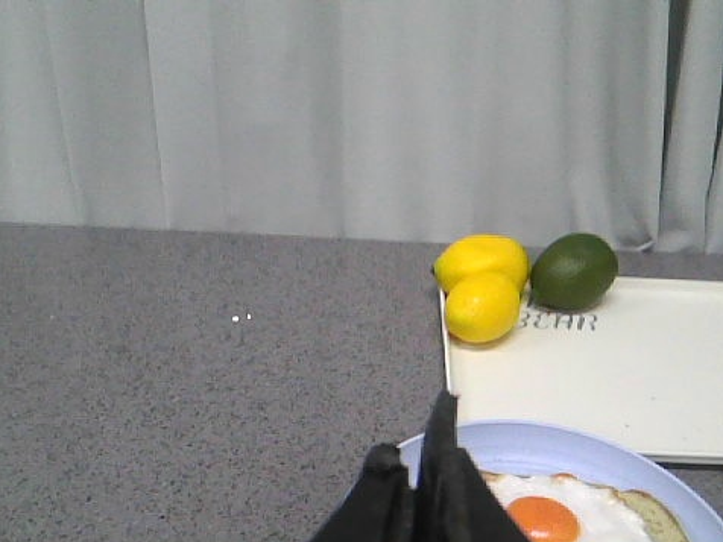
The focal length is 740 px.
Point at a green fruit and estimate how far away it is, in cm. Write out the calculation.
Position in the image: (571, 274)
Opposite edges: (532, 271), (617, 271)
Size in the image = 617 - 532 = 85 px
True size: about 7.5 cm
Distance from the camera = focal length * true size / size in the image = 740 * 7.5 / 85 = 65.3 cm
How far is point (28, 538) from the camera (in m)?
0.424
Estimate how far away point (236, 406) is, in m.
0.540
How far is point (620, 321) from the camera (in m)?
0.680
